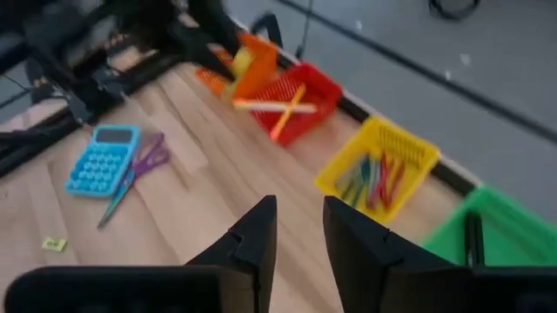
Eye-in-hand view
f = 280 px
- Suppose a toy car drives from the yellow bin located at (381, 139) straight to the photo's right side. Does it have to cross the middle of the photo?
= no
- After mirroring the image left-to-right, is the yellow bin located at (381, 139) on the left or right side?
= left
